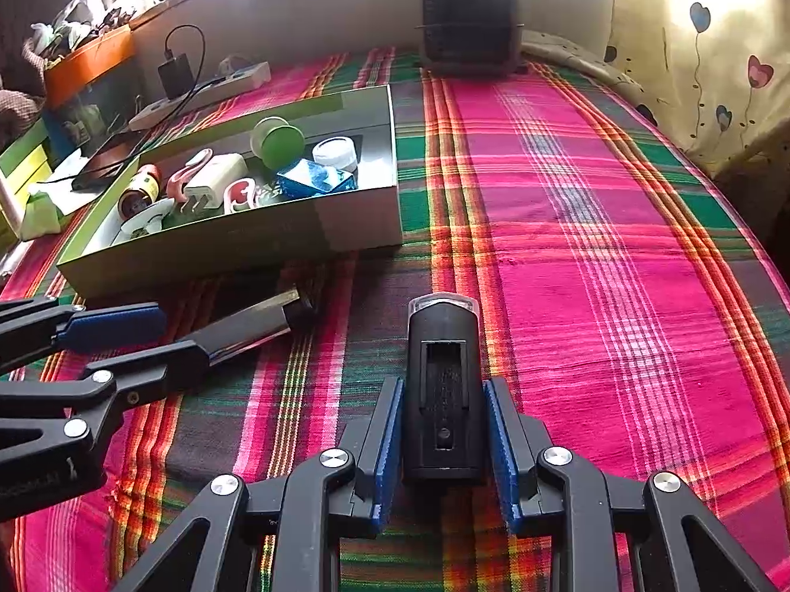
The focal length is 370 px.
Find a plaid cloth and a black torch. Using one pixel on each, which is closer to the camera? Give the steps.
Plaid cloth: at (591, 255), depth ≈ 17.1 cm
Black torch: at (443, 391), depth ≈ 10.9 cm
Depths: 10.9 < 17.1
Closer to the camera: black torch
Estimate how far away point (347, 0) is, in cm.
42.6
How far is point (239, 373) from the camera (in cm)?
13.6
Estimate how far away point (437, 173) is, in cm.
22.1
